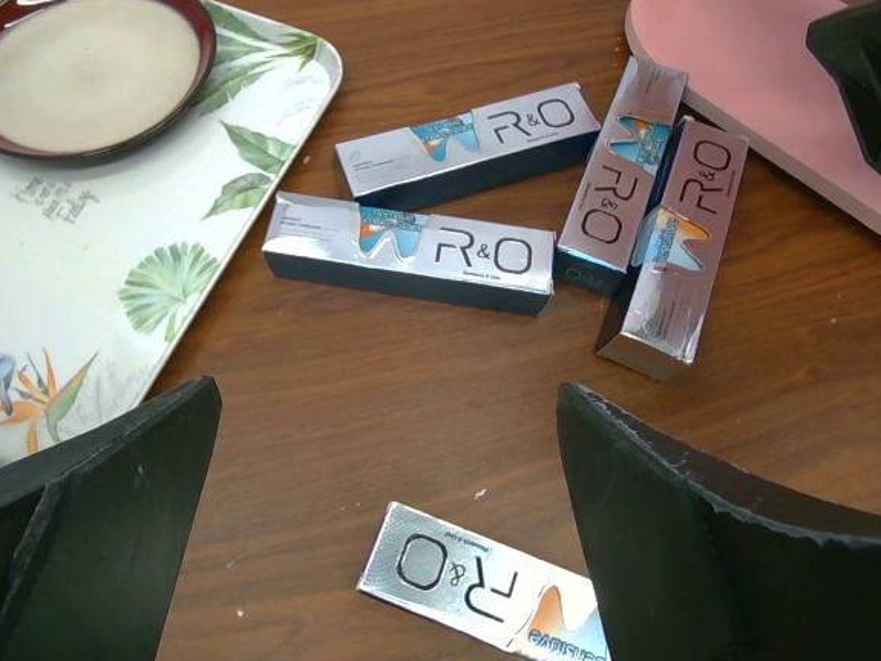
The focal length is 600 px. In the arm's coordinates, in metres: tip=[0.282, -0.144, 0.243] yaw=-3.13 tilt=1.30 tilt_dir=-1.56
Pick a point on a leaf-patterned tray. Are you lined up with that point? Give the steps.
Leaf-patterned tray: at (66, 278)
Going straight down, the gripper lands at: (397, 503)
Offset right in the image ≈ -0.227 m
Offset up in the image ≈ 0.148 m
Image right, in the arm's axes = (cos(yaw), sin(yaw)) = (cos(-3.13), sin(-3.13)) = (-1.000, -0.012)
Image up, in the arm's axes = (-sin(yaw), cos(yaw)) = (0.012, -1.000)
Move = offset right × image right + offset up × image up = -0.227 × (-1.000, -0.012) + 0.148 × (0.012, -1.000) = (0.229, -0.145) m
Target = tip + move = (0.282, -0.144) + (0.229, -0.145) = (0.511, -0.289) m
Length of the move = √(0.229² + (-0.145)²) = 0.271 m
Lined up (within 0.02 m)? 0.271 ≥ 0.02, so no
